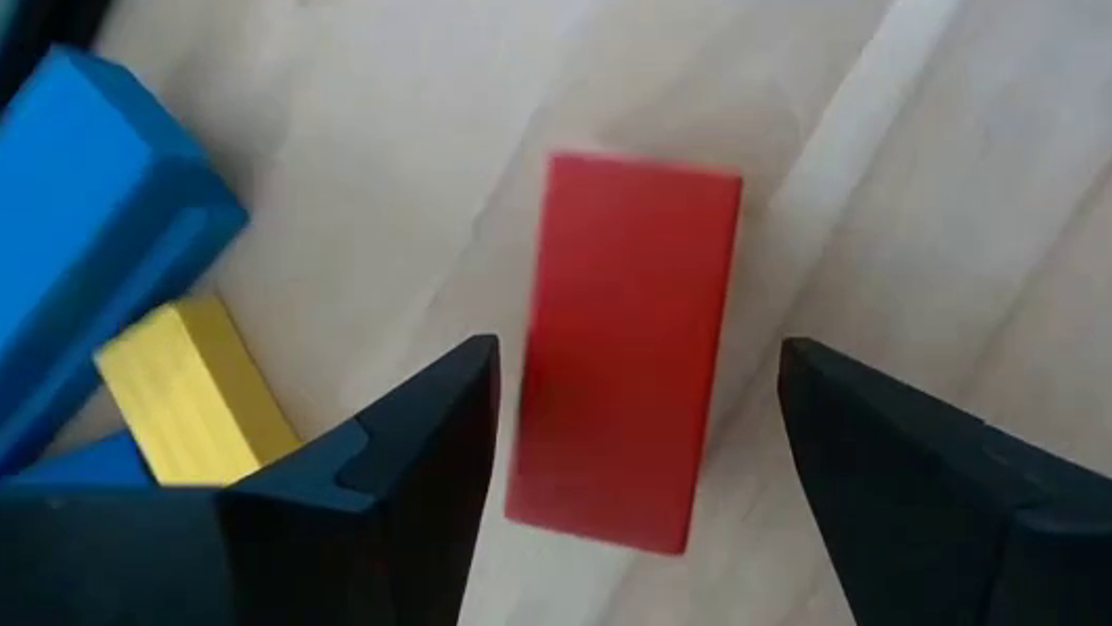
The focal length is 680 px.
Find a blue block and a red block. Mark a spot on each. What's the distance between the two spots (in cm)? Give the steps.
Blue block: at (42, 250), depth ≈ 12.4 cm
Red block: at (625, 350), depth ≈ 10.4 cm
Gap in the image plane ≈ 10.7 cm
Depth gap = 12.4 - 10.4 = 2.0 cm
Distance = √(gap in the image plane² + depth gap²) = √(10.7² + 2.0²) = 10.9 cm
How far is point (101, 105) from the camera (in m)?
0.12
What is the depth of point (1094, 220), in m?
0.12
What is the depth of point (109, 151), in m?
0.12
